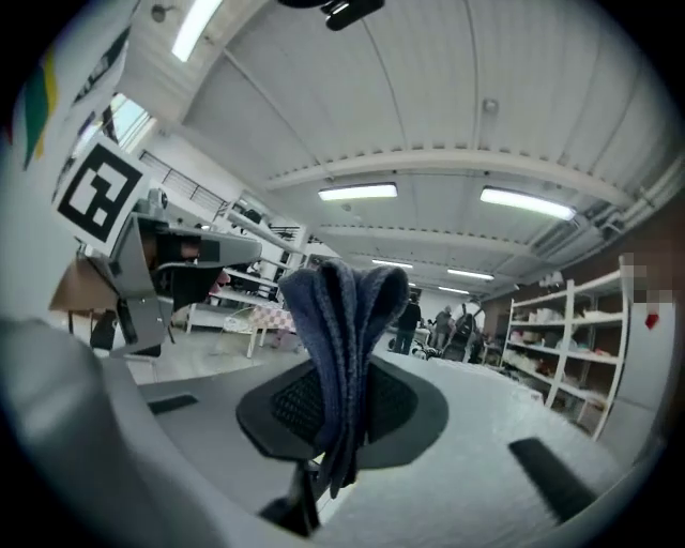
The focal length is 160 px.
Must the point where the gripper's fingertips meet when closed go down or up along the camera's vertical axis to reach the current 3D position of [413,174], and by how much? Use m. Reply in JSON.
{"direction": "up", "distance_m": 1.317}

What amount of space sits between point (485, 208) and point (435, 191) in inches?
33.92

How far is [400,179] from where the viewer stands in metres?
2.05

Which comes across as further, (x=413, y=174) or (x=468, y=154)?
(x=413, y=174)

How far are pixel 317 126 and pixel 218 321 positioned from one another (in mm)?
3077

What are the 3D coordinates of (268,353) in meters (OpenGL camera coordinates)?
(-1.144, -1.284, -2.131)

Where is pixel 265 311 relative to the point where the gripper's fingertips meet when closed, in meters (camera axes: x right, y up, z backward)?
(-0.994, -0.504, -1.803)

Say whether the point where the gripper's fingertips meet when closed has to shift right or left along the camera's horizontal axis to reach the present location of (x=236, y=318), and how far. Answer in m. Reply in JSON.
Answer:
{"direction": "left", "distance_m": 1.369}

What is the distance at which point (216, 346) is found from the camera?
170.0cm

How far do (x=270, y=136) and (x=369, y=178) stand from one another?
1.56 meters

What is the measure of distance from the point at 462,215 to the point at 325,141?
2.41 metres

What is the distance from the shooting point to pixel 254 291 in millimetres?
3334

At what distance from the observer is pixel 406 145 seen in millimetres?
1493

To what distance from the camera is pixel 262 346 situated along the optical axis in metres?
2.31

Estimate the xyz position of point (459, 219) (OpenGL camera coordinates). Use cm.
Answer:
(203.9, 86.0, -242.2)

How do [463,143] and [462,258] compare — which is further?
[462,258]

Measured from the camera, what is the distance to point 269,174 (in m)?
2.65

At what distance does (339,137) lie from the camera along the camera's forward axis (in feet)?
5.37

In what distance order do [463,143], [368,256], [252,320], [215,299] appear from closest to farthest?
[463,143], [252,320], [215,299], [368,256]

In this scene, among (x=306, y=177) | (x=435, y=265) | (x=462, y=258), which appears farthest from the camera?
(x=435, y=265)

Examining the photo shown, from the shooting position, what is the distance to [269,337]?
2762 mm

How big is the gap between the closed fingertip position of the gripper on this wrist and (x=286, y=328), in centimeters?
209.1

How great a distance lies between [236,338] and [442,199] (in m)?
3.89

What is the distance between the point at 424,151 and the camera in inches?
56.97

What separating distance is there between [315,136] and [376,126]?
78.4cm

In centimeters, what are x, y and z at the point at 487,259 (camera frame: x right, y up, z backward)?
(358.5, 22.8, -323.9)
